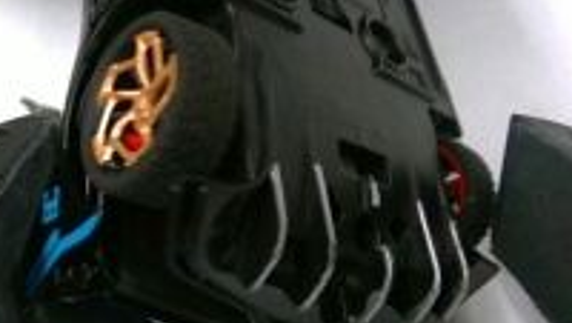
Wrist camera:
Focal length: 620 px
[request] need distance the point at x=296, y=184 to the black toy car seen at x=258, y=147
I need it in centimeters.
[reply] 0.5 cm.
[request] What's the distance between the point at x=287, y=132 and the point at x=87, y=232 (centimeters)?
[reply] 2.4 cm.
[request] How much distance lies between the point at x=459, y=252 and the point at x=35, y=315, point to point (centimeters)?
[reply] 5.1 cm.
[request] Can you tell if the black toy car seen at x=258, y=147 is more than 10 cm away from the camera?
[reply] No.
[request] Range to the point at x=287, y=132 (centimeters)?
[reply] 6.6 cm.
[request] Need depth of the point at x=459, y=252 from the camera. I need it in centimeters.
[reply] 7.9 cm.
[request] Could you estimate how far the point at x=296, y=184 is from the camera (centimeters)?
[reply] 6.5 cm.
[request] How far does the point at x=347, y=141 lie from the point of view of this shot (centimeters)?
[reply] 7.2 cm.
